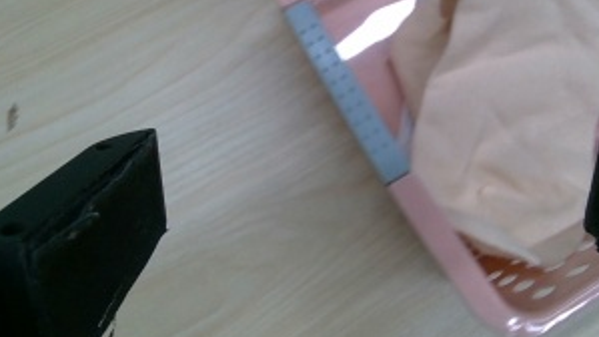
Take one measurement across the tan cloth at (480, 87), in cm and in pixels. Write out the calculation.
Real size ≈ 9.9 cm
Edges: (395, 66), (597, 116)
Apparent size = √((597 - 395)² + (116 - 66)²) = 208 px
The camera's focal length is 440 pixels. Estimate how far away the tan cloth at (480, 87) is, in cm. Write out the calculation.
Depth = focal length · real size / apparent size = 440 · 9.9 / 208 = 20.9 cm
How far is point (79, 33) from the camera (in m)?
0.263
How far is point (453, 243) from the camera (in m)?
0.146
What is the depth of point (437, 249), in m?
0.146
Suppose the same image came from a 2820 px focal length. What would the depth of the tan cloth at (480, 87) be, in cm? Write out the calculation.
Depth = focal length · real size / apparent size = 2820 · 9.9 / 208 = 134.2 cm
